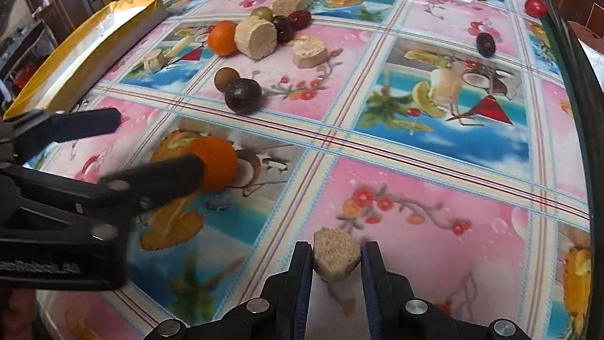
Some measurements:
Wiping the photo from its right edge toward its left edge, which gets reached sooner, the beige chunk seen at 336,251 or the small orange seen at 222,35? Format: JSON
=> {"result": "the beige chunk"}
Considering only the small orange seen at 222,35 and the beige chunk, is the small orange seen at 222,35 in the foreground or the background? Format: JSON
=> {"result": "the background"}
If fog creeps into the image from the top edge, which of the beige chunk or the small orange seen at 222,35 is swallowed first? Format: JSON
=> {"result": "the small orange"}
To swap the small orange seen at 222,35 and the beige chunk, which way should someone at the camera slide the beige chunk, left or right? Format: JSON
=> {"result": "left"}
